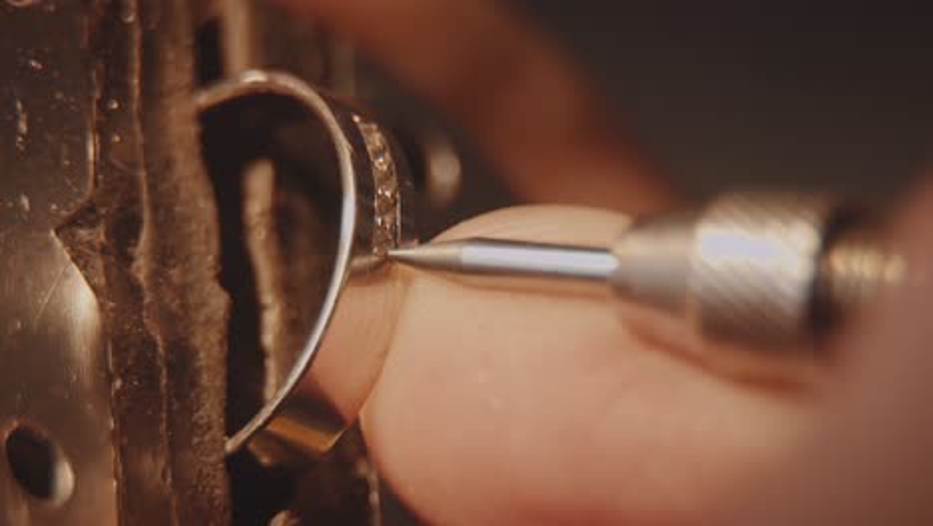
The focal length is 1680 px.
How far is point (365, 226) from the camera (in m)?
0.10
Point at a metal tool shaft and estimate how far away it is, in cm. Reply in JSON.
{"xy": [712, 265], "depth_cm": 8.3}
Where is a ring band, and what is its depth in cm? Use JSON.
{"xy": [347, 281], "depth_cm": 9.7}
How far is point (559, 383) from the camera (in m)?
0.10
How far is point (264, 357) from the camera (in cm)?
10.8
